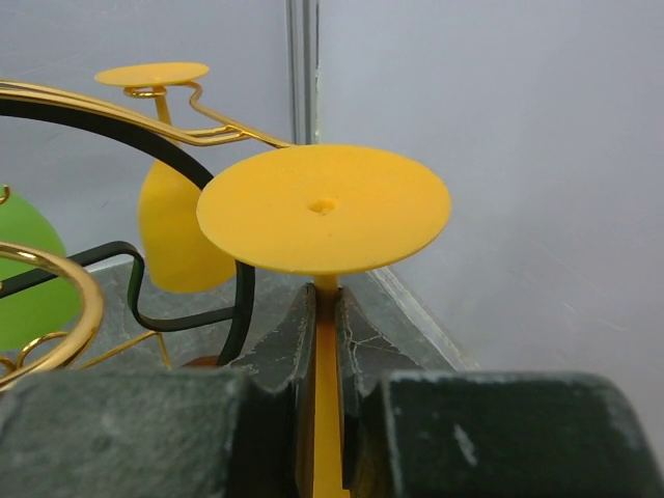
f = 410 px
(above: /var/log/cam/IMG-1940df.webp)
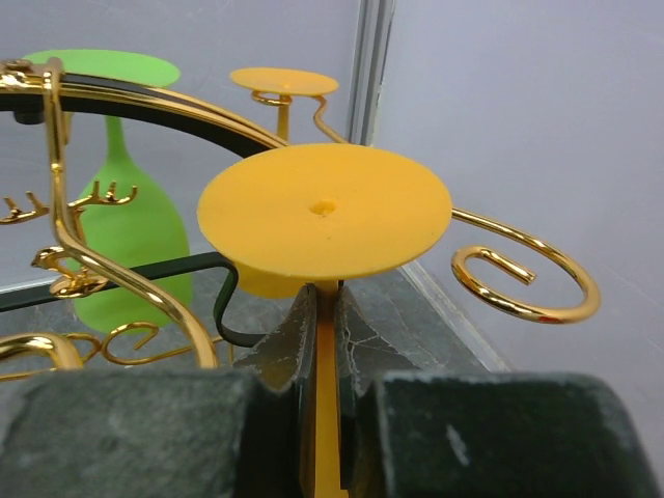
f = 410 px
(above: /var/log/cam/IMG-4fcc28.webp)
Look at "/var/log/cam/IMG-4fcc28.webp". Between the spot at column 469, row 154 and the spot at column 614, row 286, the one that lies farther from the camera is the spot at column 469, row 154.
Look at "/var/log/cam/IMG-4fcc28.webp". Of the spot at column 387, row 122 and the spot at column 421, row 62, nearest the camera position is the spot at column 421, row 62.
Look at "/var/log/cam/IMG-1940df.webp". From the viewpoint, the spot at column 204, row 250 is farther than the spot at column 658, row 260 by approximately 10.9 centimeters.
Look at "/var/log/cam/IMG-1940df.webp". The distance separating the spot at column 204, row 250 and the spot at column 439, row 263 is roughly 21.5 centimeters.
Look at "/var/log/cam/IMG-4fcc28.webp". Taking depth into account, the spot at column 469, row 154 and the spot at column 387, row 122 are 17.4 centimeters apart.
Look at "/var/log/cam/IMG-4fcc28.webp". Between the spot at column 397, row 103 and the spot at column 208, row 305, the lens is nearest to the spot at column 208, row 305.
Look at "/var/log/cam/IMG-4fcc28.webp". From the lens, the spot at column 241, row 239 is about 10.6 centimeters away.
